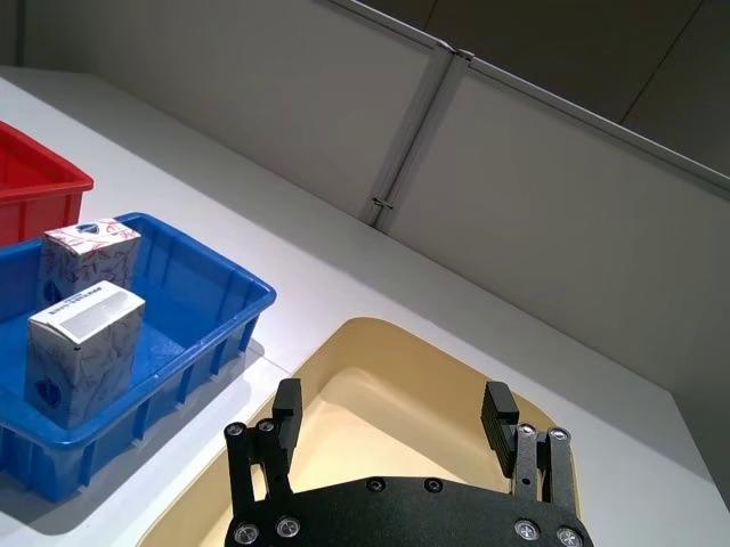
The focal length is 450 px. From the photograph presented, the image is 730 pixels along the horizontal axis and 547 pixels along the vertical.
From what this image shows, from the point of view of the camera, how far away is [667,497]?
54.8 cm

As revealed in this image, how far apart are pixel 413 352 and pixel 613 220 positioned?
486 mm

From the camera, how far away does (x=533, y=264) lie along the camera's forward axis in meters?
0.821

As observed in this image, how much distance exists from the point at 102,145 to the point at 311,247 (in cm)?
39.3

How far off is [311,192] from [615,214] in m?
0.554

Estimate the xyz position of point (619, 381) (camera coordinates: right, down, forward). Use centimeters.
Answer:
(42.7, 17.6, 74.9)

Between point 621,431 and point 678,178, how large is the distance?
394mm

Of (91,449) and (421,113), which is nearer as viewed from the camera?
(91,449)

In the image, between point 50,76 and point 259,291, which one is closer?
point 259,291

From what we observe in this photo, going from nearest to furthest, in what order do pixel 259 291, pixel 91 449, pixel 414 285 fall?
pixel 91 449 < pixel 259 291 < pixel 414 285

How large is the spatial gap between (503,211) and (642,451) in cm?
42.7

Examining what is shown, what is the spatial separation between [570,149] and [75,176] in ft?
2.275

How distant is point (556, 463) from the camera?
13.7 cm

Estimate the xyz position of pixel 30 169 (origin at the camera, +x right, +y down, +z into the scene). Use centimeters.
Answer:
(-38.3, -12.3, 50.5)

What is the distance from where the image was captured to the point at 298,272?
0.645 m

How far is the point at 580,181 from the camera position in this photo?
73.5 centimetres

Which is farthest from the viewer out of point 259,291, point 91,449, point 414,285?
point 414,285

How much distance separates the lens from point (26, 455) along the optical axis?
0.879 feet

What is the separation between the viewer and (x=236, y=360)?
447mm

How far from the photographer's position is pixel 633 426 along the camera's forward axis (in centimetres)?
65.1

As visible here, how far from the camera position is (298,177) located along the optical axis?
0.911m

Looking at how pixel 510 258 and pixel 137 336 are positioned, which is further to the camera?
pixel 510 258

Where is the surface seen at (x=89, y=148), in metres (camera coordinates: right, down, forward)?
(-0.449, -0.208, 0.719)
